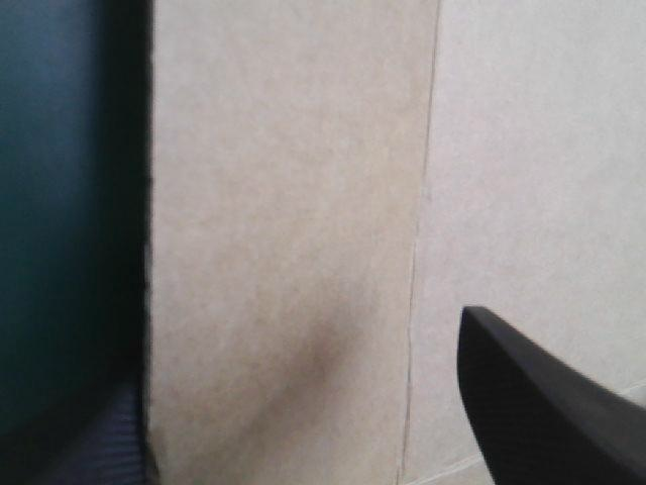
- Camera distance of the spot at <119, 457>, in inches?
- 3.2 in
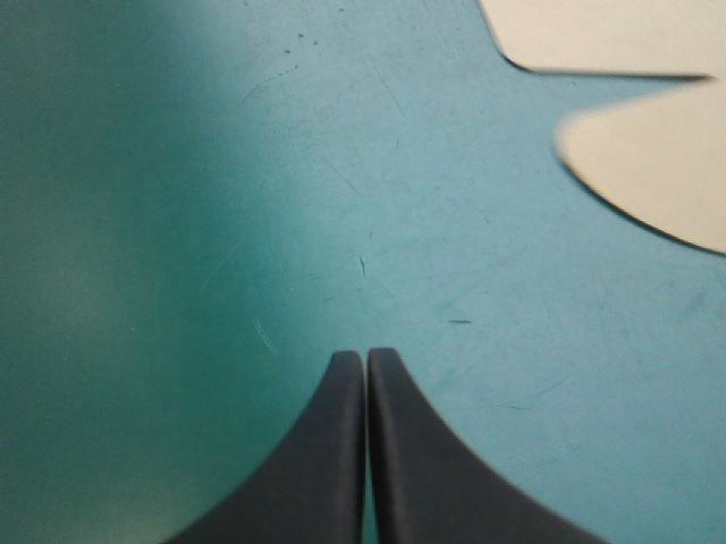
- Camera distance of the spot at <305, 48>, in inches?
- 12.5 in
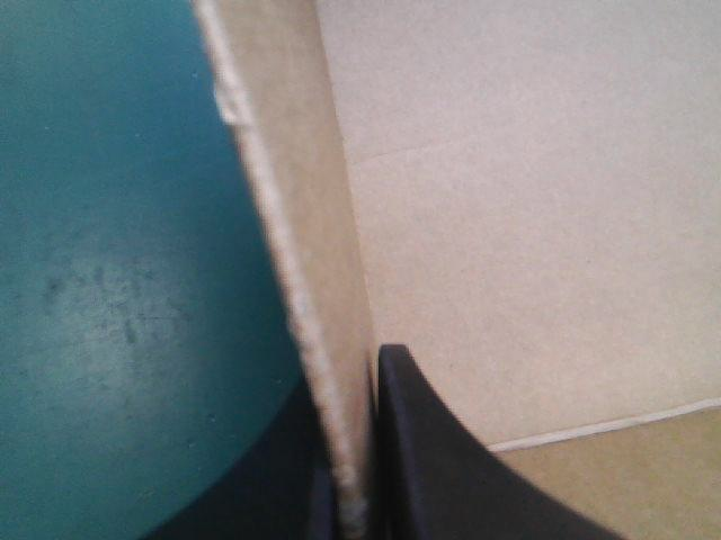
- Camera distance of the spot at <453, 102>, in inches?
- 7.8 in
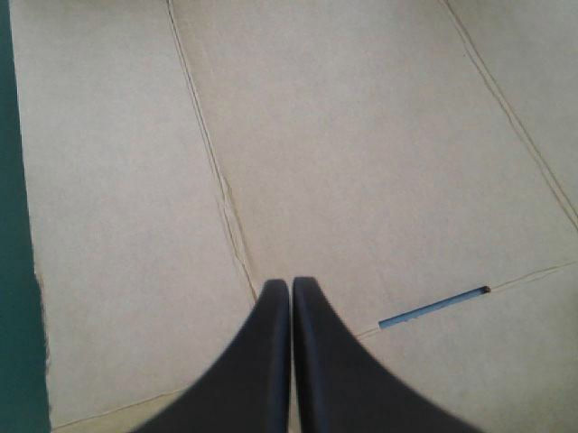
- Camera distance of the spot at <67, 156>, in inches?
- 12.4 in
